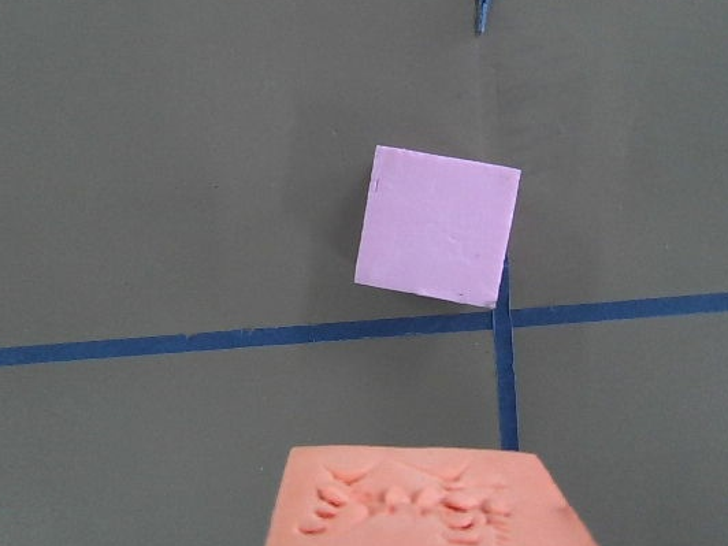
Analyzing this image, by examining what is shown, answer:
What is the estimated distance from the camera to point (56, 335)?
344 mm

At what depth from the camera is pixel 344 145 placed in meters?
0.327

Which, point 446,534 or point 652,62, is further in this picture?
point 652,62

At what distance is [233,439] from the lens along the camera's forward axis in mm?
346

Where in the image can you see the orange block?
(435, 524)

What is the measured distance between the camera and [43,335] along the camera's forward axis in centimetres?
34.4

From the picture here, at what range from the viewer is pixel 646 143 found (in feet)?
1.052

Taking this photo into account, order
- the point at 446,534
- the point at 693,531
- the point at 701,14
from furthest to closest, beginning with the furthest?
the point at 693,531, the point at 701,14, the point at 446,534

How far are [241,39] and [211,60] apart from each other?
0.019 metres

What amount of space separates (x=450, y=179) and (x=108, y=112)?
0.609 ft

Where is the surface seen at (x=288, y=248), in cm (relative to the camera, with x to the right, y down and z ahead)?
(-4.0, -1.3, 33.3)

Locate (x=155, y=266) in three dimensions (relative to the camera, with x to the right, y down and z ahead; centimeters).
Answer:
(-11.0, -0.4, 33.8)

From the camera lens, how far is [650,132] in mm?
320

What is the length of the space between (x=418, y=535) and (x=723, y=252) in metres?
0.275

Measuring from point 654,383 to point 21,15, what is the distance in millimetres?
381

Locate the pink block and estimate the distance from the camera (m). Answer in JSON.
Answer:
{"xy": [438, 225], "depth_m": 0.269}

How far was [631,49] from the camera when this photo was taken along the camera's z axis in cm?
31.6

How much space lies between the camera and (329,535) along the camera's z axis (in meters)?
0.121

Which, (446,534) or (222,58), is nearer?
(446,534)
